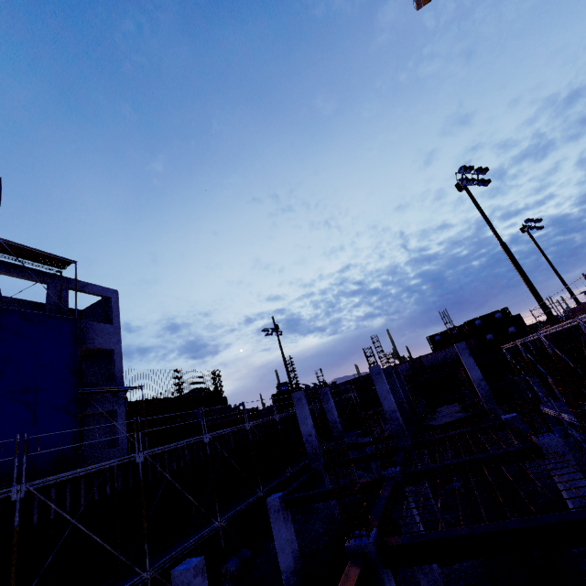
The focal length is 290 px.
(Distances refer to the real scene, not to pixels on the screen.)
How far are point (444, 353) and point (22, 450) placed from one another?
1800 inches

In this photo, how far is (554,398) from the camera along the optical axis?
29297 mm

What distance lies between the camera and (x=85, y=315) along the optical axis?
2316 cm

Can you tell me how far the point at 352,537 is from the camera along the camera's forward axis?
6.21 m

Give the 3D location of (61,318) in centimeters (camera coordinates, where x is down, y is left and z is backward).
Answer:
(140, 1282, -1625)

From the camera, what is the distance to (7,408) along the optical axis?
41.8 ft

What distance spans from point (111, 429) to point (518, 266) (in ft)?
91.9

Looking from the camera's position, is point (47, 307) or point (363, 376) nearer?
point (47, 307)

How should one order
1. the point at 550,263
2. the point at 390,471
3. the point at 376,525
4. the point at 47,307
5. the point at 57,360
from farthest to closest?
the point at 550,263 > the point at 47,307 > the point at 57,360 > the point at 390,471 > the point at 376,525

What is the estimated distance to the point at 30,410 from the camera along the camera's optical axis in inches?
528

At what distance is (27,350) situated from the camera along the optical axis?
559 inches

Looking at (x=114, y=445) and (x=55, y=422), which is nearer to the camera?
(x=55, y=422)

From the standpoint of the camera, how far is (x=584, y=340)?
13.2m

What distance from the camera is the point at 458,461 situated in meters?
9.91

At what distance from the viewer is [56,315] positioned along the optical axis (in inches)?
635

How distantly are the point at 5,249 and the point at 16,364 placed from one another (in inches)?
271

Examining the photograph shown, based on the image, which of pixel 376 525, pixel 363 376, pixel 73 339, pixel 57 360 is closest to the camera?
pixel 376 525

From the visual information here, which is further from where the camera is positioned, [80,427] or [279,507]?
[80,427]

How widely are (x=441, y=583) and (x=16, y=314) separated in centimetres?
2079

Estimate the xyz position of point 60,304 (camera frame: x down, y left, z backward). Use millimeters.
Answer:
(646, 13108, -16547)

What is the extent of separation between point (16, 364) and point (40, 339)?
164 centimetres

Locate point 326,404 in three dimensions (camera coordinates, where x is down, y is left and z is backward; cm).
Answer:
(830, -249, -2186)

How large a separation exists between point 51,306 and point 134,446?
1007 cm
